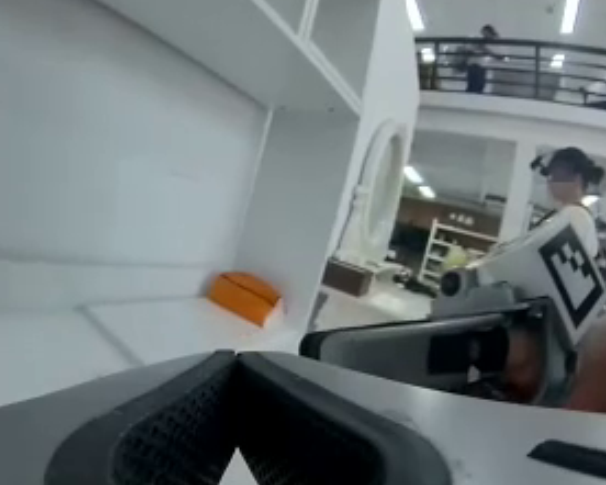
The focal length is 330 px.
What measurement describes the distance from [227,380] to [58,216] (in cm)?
48.5

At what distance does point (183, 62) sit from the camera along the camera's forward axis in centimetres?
54.3

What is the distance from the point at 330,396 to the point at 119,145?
547 millimetres

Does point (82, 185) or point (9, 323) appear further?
point (82, 185)

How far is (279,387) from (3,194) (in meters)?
0.490

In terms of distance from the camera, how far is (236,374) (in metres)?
0.105

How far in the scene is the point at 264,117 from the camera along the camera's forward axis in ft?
2.624

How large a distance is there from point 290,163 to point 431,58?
430.4 centimetres

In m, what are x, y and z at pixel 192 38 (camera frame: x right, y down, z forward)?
(-0.174, -0.341, 0.466)

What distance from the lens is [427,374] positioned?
172 mm

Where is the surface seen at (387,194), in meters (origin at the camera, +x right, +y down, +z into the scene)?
(0.509, -0.280, 1.998)

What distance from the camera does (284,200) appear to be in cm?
78.3

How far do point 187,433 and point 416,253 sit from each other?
254.19 inches

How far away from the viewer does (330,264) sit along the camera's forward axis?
1.356 meters

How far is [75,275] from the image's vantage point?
0.467 meters

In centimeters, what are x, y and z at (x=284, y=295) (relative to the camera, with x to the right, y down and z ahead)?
(-4.1, 12.3, 77.6)

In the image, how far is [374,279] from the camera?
1.420 metres

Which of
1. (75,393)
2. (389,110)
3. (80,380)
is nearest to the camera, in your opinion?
(75,393)

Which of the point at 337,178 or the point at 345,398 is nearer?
the point at 345,398

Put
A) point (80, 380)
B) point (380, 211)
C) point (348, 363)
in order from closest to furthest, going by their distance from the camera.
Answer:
1. point (348, 363)
2. point (80, 380)
3. point (380, 211)

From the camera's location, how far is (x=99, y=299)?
0.516 meters

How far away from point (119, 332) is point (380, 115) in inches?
59.77

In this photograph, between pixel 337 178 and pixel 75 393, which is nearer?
pixel 75 393
